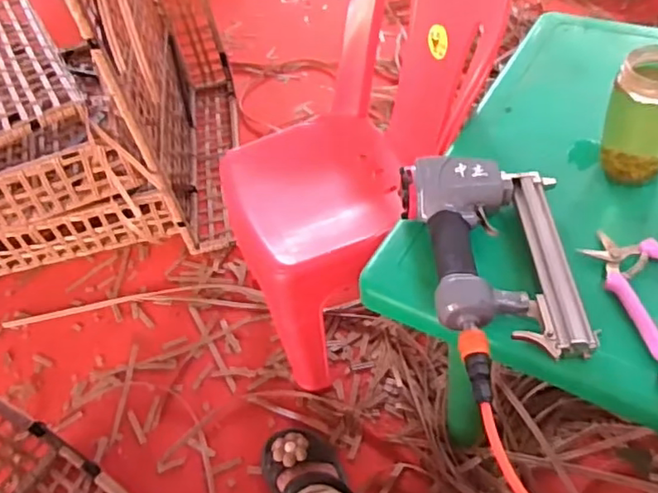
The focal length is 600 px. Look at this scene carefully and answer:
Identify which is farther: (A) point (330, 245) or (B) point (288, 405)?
(B) point (288, 405)

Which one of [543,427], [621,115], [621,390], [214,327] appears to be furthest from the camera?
[214,327]

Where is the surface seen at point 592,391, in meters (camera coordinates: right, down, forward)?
(0.238, 0.132, 0.546)

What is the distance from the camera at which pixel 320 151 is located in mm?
1051

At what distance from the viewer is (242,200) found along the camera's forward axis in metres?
0.976

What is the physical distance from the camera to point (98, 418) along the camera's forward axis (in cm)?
105.5

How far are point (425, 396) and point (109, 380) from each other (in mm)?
577

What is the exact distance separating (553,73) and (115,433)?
90.5 centimetres

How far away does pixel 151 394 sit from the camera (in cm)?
109.0

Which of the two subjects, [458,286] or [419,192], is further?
[419,192]

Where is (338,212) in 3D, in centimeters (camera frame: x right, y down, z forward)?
(1.5, -5.5, 96.4)

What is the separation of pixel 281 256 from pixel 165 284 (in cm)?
46.8

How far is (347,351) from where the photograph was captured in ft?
3.682

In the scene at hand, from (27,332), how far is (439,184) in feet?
3.000

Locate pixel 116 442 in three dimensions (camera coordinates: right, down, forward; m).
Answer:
(-0.363, 0.334, 1.023)

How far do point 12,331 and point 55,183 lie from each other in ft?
1.039

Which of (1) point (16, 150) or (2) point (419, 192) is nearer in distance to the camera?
(2) point (419, 192)

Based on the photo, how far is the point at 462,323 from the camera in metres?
0.564

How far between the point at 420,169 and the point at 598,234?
20.0 cm

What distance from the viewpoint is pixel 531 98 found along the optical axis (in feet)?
2.650

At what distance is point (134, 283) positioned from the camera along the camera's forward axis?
125.8cm

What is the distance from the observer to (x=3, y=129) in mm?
1130

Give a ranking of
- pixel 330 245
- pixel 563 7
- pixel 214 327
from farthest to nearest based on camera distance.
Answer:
pixel 563 7
pixel 214 327
pixel 330 245
